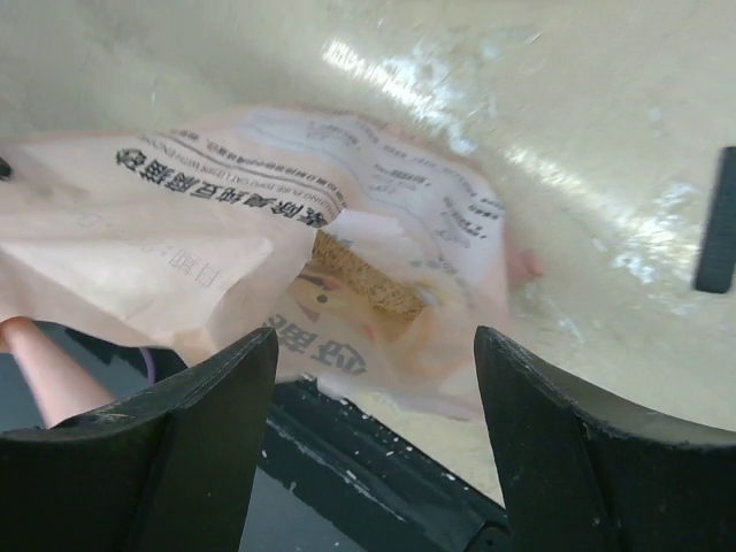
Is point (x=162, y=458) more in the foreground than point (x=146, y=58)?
Yes
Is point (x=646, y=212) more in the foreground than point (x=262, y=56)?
Yes
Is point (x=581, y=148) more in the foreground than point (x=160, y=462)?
No
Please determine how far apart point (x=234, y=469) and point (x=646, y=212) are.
~333 millimeters
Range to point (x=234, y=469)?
~109 millimeters
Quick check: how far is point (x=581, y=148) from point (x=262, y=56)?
~278 millimeters
